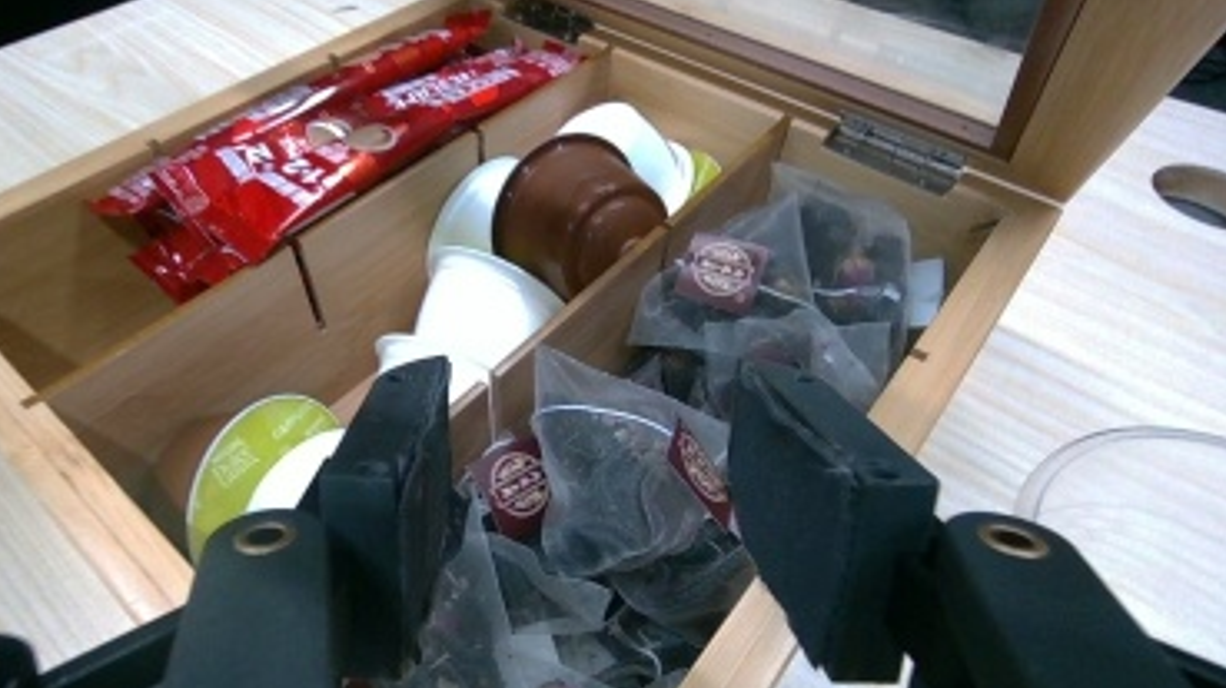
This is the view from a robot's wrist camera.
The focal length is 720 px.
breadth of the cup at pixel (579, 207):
4.2 cm
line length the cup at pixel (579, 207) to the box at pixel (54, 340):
16.6 cm
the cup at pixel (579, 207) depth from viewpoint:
19.5 cm
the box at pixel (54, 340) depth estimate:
22.2 cm
